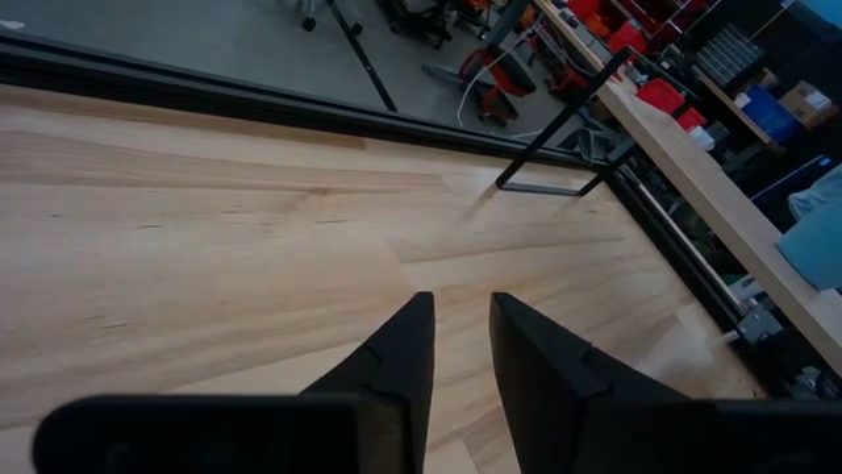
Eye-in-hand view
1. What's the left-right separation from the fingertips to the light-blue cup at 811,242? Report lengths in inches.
Should be 12.3 inches right.
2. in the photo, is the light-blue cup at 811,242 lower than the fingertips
No.
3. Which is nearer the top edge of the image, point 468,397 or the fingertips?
The fingertips are closer to the top edge than point 468,397.
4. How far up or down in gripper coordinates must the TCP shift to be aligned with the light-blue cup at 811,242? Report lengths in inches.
Go 2.6 inches down.
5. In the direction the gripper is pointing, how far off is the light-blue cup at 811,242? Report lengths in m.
Approx. 0.235 metres.
